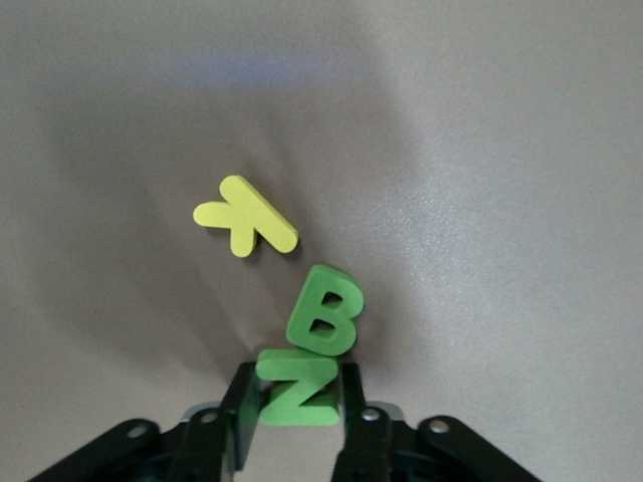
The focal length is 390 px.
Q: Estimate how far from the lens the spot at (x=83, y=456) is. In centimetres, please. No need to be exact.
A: 10 cm from the camera.
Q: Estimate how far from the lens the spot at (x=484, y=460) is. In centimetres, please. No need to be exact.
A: 9 cm from the camera.
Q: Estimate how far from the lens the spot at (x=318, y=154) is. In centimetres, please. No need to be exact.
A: 14 cm from the camera.
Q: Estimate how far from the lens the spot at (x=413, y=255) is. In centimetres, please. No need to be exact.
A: 14 cm from the camera.
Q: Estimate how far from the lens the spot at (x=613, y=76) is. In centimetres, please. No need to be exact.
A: 13 cm from the camera.
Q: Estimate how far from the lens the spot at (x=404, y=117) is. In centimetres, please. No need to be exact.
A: 13 cm from the camera.
